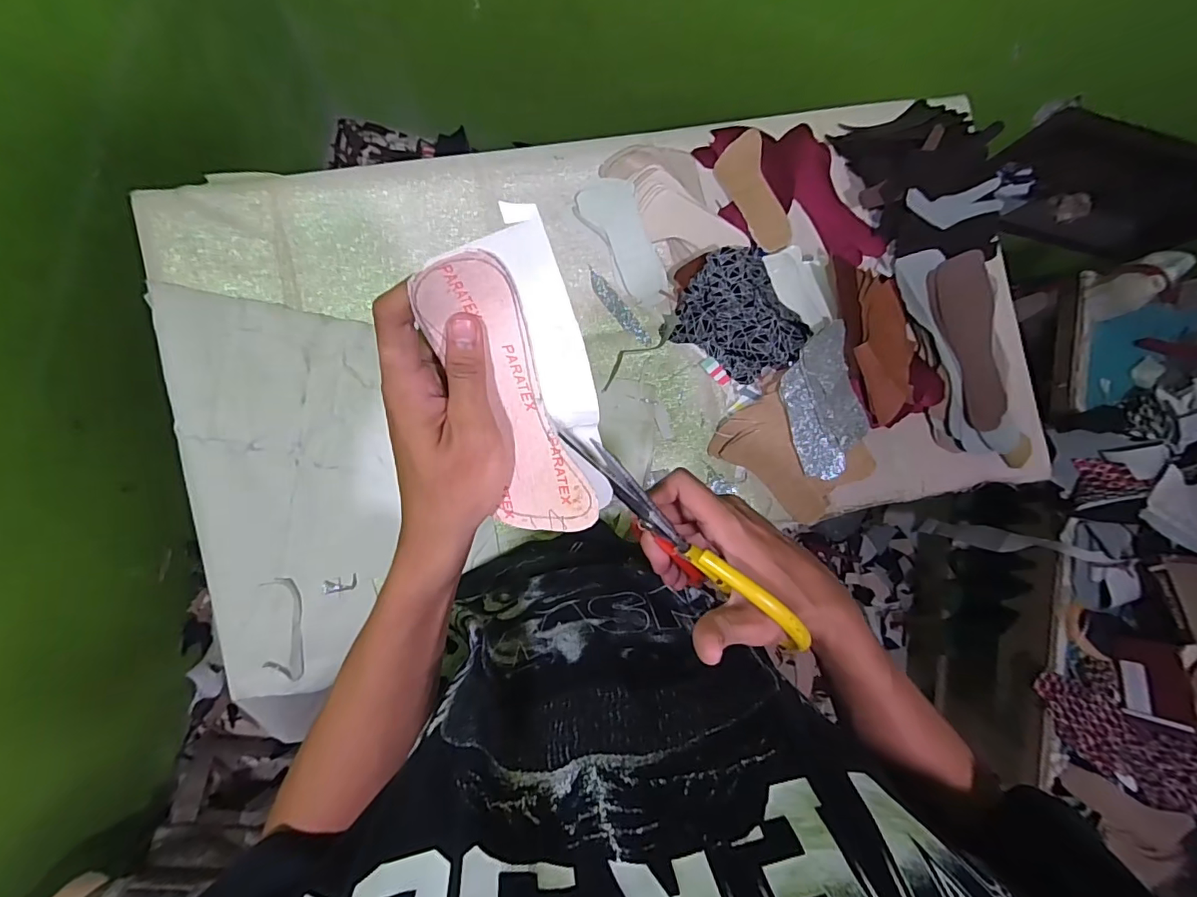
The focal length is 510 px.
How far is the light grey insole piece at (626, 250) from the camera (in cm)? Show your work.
Endpoints: (591, 181), (665, 294)
Real size ≈ 19.1 cm
Size in pixels = √((665 − 591)² + (294 − 181)²) = 135 px
Depth = focal length × real size / size in pixels = 510 × 19.1 / 135 = 72.2 cm
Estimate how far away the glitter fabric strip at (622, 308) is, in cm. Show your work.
Endpoints: (589, 271), (649, 343)
Real size ≈ 13.3 cm
Size in pixels = √((649 − 589)² + (343 − 271)²) = 94 px
Depth = focal length × real size / size in pixels = 510 × 13.3 / 94 = 72.2 cm
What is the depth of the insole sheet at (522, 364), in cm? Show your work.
Endpoints: (471, 241), (571, 531)
Real size ≈ 16.0 cm
Size in pixels = √((571 − 471)² + (531 − 241)²) = 307 px
Depth = focal length × real size / size in pixels = 510 × 16.0 / 307 = 26.6 cm
